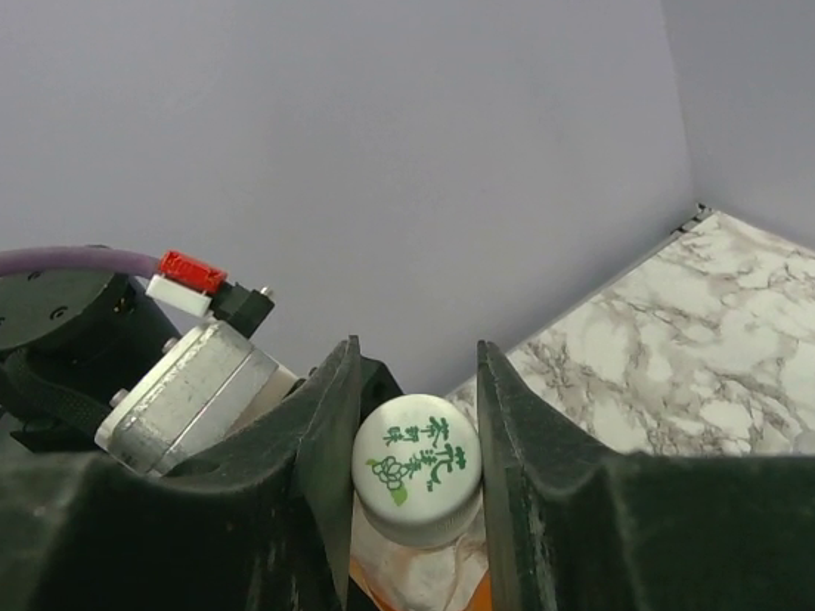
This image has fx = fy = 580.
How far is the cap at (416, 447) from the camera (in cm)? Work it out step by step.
Physical size ≈ 3.0 cm
Edge pixels: (416, 394), (416, 546)
Size in pixels = 546 − 394 = 152 px
Depth = focal length × physical size ÷ size in pixels = 580 × 3.0 ÷ 152 = 11.4 cm
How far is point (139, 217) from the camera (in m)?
0.576
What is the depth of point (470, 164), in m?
0.715
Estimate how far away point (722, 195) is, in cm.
85.9
